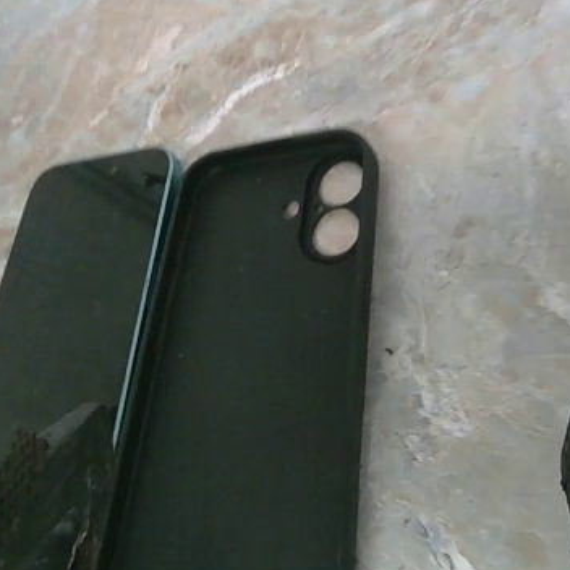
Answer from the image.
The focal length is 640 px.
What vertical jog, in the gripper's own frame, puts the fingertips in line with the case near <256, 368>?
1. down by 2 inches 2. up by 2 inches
1

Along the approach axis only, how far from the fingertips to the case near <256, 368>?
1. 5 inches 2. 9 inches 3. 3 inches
3

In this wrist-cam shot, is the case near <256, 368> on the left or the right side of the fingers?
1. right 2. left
2

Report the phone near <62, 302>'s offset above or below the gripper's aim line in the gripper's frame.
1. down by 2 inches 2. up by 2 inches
1

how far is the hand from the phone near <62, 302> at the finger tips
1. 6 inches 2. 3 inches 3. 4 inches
1

